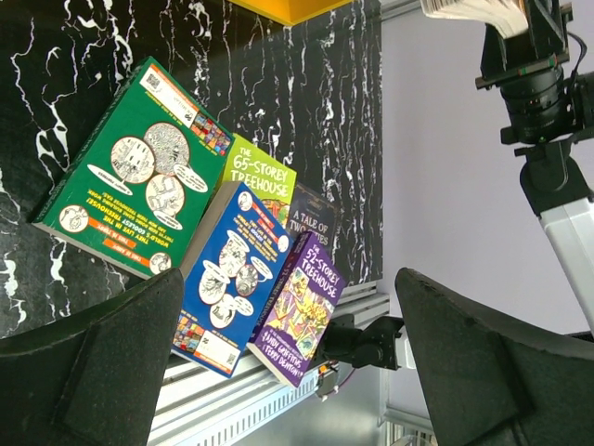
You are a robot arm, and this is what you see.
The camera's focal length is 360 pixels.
Prompt: Depth of the spot at pixel (142,279) from the viewer, in meters?
Response: The depth at the spot at pixel (142,279) is 0.377 meters.

Prompt: Depth of the spot at pixel (223,140) from the viewer, in meters?
Response: The depth at the spot at pixel (223,140) is 0.436 meters.

Prompt: Depth of the spot at pixel (69,210) from the viewer, in meters?
Response: The depth at the spot at pixel (69,210) is 0.300 meters.

Prompt: Depth of the spot at pixel (45,27) from the viewer, in meters?
Response: The depth at the spot at pixel (45,27) is 0.308 meters.

Prompt: Depth of the spot at pixel (166,383) from the viewer, in meters?
Response: The depth at the spot at pixel (166,383) is 0.401 meters.

Prompt: Depth of the spot at pixel (132,29) from the viewer, in meters?
Response: The depth at the spot at pixel (132,29) is 0.372 meters.

Prompt: Compute the depth of the spot at pixel (193,313) in camera coordinates. [meters]
Response: The spot at pixel (193,313) sits 0.376 meters from the camera.

Prompt: If you measured straight from the spot at pixel (166,383) to the spot at pixel (69,210) with a ruler, what would you get, in meters?
Response: The real-world distance between the spot at pixel (166,383) and the spot at pixel (69,210) is approximately 0.218 meters.

